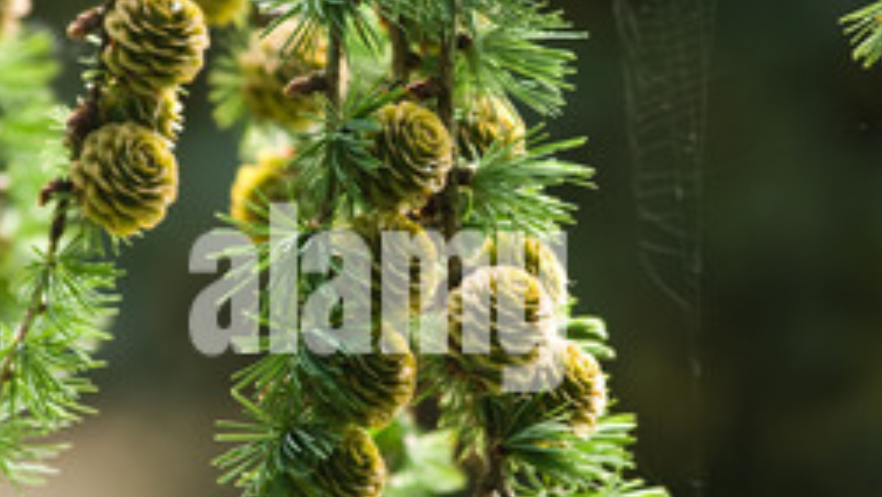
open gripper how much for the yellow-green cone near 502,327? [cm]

From the image, the width of the yellow-green cone near 502,327 is estimated at 2.3 centimetres.

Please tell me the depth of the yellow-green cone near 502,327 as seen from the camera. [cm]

From where the picture was taken, the yellow-green cone near 502,327 is about 58.0 centimetres away.

